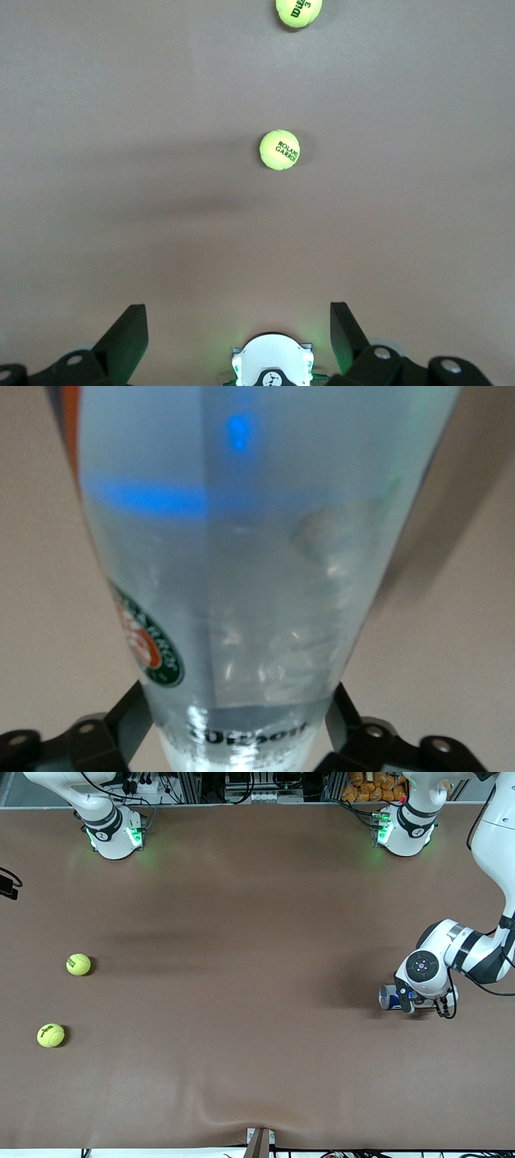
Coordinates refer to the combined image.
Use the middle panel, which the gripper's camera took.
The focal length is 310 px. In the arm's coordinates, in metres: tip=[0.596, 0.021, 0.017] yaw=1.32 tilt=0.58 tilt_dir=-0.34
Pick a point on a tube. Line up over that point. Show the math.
Tube: at (241, 571)
Spot straight below the gripper: (244, 659)
Offset right in the picture: about 0.009 m
Offset up in the picture: about 0.109 m
Picture right, in the arm's axes = (cos(yaw), sin(yaw)) = (cos(1.32), sin(1.32)) = (0.248, 0.969)
Picture up, in the arm's axes = (-sin(yaw), cos(yaw)) = (-0.969, 0.248)
Move = offset right * picture right + offset up * picture up = 0.009 * (0.248, 0.969) + 0.109 * (-0.969, 0.248) = (-0.103, 0.036) m
New position = tip + move = (0.596, 0.021) + (-0.103, 0.036) = (0.493, 0.057) m
Distance to move = sqrt((-0.103)^2 + 0.036^2) = 0.109 m
Lined up before moving (within 0.02 m)? 0.109 >= 0.02, so no
